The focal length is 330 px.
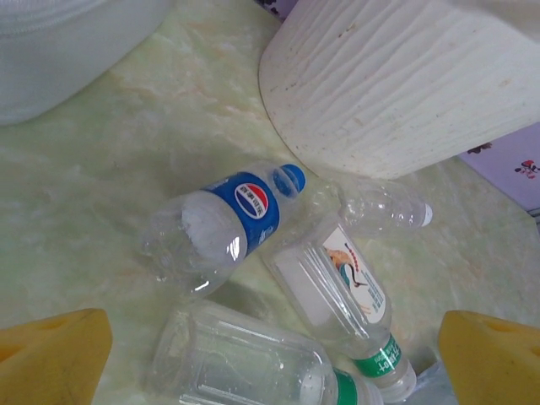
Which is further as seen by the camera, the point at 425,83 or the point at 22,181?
the point at 425,83

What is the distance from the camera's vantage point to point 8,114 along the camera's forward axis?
195 millimetres

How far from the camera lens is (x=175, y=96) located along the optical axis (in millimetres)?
290

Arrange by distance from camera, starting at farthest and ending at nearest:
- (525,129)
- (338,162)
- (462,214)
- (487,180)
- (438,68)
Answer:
(487,180) → (525,129) → (462,214) → (338,162) → (438,68)

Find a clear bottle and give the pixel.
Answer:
[245,363]

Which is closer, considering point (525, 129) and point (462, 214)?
point (462, 214)

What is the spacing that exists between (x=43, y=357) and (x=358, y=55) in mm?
263

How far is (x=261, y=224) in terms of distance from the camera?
224mm

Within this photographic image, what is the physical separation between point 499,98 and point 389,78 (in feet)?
0.252

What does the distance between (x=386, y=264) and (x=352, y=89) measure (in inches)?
8.12

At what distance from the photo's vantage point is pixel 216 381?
0.569 ft

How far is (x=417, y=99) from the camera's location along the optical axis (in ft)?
0.819

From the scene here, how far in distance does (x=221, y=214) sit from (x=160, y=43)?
19.6 centimetres

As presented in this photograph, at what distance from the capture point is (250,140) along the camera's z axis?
323mm

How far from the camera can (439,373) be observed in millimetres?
332

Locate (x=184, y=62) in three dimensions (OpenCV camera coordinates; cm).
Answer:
(-8.0, -13.1, 31.0)

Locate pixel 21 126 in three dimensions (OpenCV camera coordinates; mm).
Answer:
(-159, -48, 210)

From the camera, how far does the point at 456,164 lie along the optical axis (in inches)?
23.59
